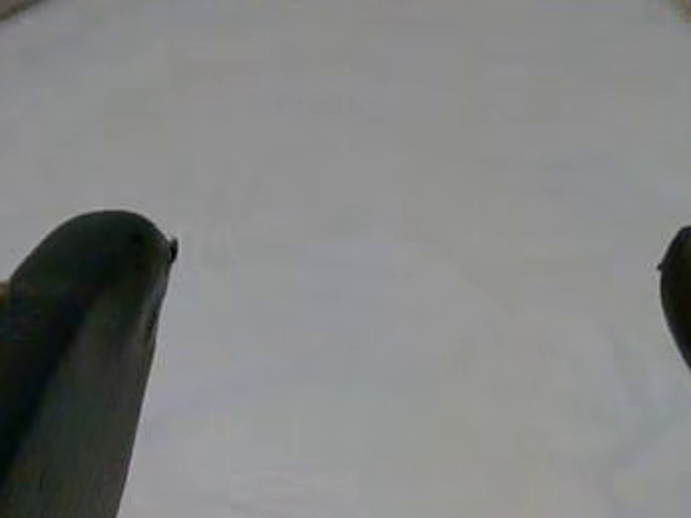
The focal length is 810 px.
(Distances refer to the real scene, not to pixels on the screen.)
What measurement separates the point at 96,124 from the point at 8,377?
0.599 meters

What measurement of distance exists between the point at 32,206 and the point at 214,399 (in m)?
0.233

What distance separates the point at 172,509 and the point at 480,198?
27.3 cm

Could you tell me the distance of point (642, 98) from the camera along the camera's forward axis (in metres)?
0.623

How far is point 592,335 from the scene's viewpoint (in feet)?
1.255

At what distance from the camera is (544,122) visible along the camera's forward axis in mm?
592

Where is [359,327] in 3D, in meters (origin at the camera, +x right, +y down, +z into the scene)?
(0.007, 0.033, 0.399)

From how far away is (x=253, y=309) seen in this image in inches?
16.32

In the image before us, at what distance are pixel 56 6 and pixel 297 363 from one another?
0.726 m

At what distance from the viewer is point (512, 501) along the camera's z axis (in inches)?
12.11

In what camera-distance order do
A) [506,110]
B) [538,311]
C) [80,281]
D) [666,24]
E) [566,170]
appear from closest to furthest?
[80,281] → [538,311] → [566,170] → [506,110] → [666,24]

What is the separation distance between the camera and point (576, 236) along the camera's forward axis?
45.9cm

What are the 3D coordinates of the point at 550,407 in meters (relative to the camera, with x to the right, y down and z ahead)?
(0.086, 0.062, 0.346)

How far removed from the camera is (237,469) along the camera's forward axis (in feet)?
1.079

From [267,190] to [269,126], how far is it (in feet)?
0.342

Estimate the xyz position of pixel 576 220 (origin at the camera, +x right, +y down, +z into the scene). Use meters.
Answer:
(0.136, -0.023, 0.474)

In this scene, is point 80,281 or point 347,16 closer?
point 80,281

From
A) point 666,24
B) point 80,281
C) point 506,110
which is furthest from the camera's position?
point 666,24

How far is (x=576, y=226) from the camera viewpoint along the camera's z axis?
46.7cm

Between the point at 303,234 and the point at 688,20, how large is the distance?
0.524 metres

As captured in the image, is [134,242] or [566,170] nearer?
[134,242]

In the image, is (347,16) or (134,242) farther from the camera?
(347,16)

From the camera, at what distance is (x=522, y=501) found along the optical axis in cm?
30.7
